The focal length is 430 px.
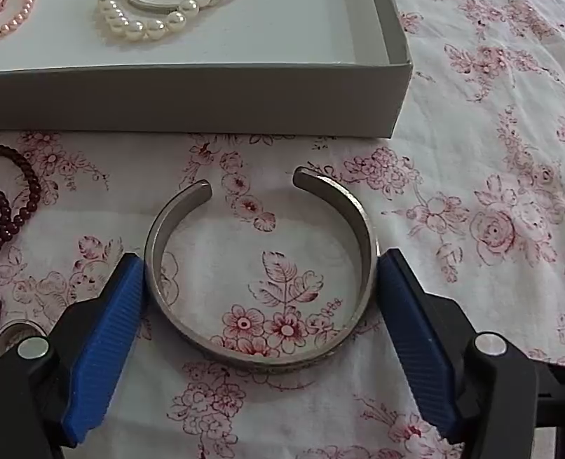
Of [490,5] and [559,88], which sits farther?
[490,5]

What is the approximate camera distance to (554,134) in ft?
0.519

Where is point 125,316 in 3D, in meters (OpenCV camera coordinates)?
(-0.039, 0.023, 0.104)

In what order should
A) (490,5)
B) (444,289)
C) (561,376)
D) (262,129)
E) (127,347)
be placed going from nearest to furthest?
(561,376) < (127,347) < (444,289) < (262,129) < (490,5)

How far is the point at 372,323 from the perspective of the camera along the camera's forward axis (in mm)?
122

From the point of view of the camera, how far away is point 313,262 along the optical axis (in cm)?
13.1

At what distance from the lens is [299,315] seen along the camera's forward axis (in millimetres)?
123

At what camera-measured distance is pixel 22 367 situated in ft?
0.228

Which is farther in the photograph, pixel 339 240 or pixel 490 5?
pixel 490 5

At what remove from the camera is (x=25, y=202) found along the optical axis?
0.136m

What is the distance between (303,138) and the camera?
152mm

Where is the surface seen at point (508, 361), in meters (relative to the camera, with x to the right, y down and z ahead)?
(0.044, 0.028, 0.074)

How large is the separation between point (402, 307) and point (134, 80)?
0.103 metres

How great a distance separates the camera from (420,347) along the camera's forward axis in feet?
0.297

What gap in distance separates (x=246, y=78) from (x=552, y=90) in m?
0.151

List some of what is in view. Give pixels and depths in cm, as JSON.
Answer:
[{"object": "silver open cuff", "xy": [263, 355], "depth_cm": 11.7}]

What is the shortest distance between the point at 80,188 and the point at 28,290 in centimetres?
4.1

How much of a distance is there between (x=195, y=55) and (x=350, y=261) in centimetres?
11.0
